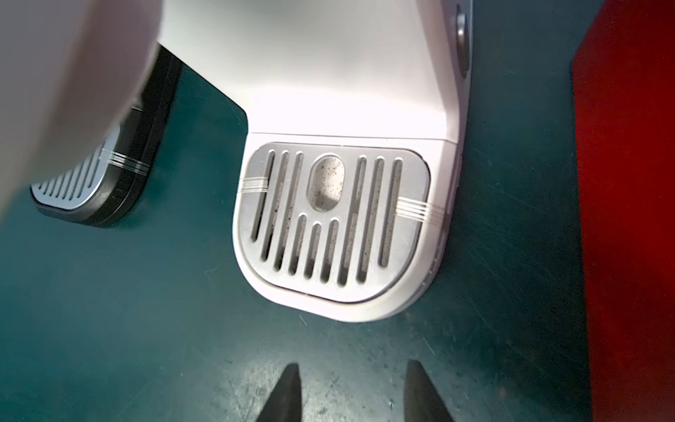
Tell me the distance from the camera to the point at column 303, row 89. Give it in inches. 6.0 inches
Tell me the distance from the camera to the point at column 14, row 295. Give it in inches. 11.4 inches
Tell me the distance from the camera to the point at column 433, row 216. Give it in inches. 5.7 inches
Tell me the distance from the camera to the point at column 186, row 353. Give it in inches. 8.2 inches
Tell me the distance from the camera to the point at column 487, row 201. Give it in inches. 6.3 inches
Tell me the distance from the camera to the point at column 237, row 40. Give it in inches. 5.1 inches
